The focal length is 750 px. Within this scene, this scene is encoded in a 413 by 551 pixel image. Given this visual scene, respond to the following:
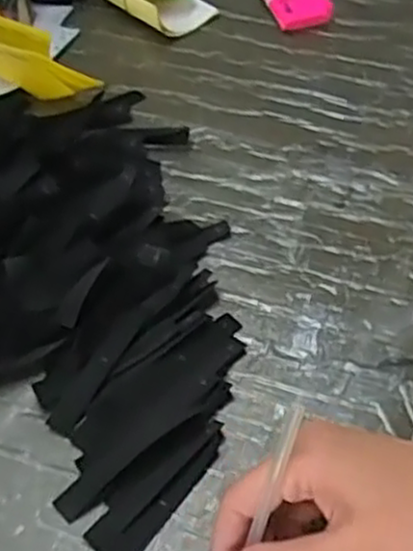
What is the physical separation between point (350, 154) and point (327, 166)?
0.072 ft

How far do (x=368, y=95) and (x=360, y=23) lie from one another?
0.10 meters

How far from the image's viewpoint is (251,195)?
0.55 meters

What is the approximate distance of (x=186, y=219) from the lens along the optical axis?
53.3 centimetres

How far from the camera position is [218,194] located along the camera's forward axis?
547 mm

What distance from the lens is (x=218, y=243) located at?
20.29 inches

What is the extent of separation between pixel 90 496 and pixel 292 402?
0.12 m

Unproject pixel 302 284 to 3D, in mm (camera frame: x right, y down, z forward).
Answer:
(63, 5, 490)

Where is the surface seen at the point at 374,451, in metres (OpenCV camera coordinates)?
(0.075, 0.077, 0.337)

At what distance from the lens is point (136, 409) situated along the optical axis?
0.44m

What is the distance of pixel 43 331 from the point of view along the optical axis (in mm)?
461

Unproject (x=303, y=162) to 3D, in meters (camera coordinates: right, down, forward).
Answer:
(0.073, -0.085, 0.558)

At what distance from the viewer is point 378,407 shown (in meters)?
0.43

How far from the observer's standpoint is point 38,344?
456 millimetres

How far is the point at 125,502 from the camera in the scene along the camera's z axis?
41.1 centimetres

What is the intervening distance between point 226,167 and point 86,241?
131mm

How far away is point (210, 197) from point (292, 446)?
0.828ft

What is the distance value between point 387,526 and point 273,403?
4.84 inches
